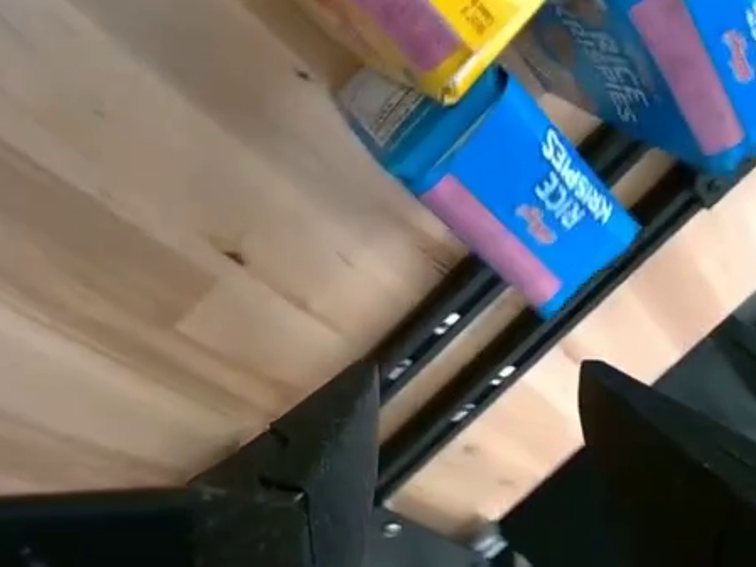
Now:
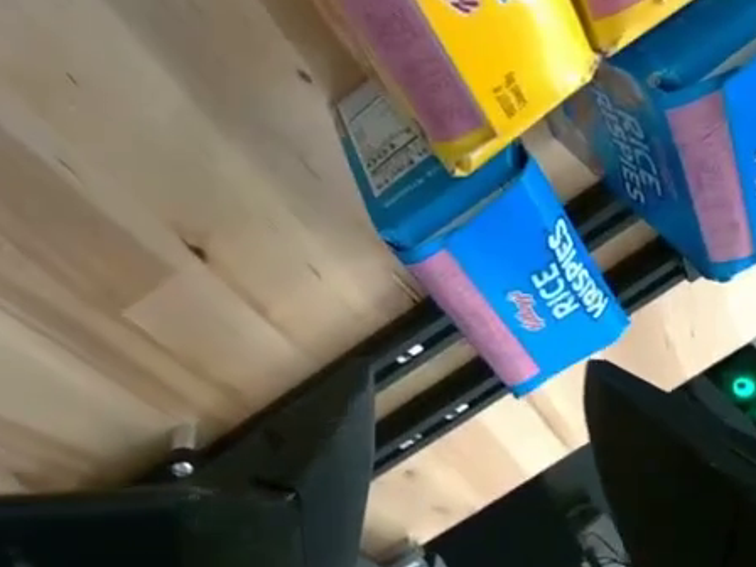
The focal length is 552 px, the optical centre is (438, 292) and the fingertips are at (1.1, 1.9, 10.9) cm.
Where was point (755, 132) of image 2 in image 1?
[716, 13]
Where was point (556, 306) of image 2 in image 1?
[563, 216]
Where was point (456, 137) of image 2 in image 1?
[438, 63]
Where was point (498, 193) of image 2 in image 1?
[487, 113]
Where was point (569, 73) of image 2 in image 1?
out of view
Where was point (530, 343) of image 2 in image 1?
[547, 257]
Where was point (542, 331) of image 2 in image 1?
[556, 243]
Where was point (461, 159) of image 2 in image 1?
[447, 85]
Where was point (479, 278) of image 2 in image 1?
[487, 197]
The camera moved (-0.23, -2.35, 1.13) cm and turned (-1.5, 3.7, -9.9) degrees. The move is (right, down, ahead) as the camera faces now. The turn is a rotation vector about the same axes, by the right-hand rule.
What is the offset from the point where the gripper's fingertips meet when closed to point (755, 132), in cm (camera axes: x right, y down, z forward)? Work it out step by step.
In image 1: (716, 13)
Lens distortion: small
Without the rotation = (716, 13) rotated by (1.5, -3.7, 9.9) degrees = (719, 52)
Shift in y = 52 - 132 = -80 px
Pixels from centre = 52 - 292 = -240 px
Depth = (focal length * move down - pixels from centre * move ahead) / shift = (552 * (-2.35) - (-240) * 1.13) / (-80) = (-1297.2 - (-271.2)) / (-80) = -1026 / (-80) = 12.8 cm
Right of the camera = (x - centre x) * depth / focal length = (755 - 438) * 12.8 / 552 = 7.4 cm
Down from the camera = (y - centre y) * depth / focal length = (132 - 292) * 12.8 / 552 = -3.7 cm
Offset = (right, down, depth) - fingertips = (7.4, -3.7, 12.8) - (1.1, 1.9, 10.9) = (6.3, -5.6, 1.9) cm
Would the fingertips close on that exact spot? no
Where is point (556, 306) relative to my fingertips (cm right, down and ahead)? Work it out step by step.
In image 1: (563, 216)
Lens distortion: small
Without the rotation = (563, 216) rotated by (1.5, -3.7, 9.9) degrees = (539, 222)
Shift in y = 222 - 306 = -84 px
Pixels from centre = 222 - 292 = -70 px
Depth = (focal length * move down - pixels from centre * move ahead) / shift = (552 * (-2.35) - (-70) * 1.13) / (-84) = (-1297.2 - (-79.1)) / (-84) = -1218.1 / (-84) = 14.5 cm
Right of the camera = (x - centre x) * depth / focal length = (556 - 438) * 14.5 / 552 = 3.1 cm
Down from the camera = (y - centre y) * depth / focal length = (306 - 292) * 14.5 / 552 = 0.4 cm
Offset = (right, down, depth) - fingertips = (3.1, 0.4, 14.5) - (1.1, 1.9, 10.9) = (2.0, -1.5, 3.6) cm
Would the fingertips close on that exact spot? no
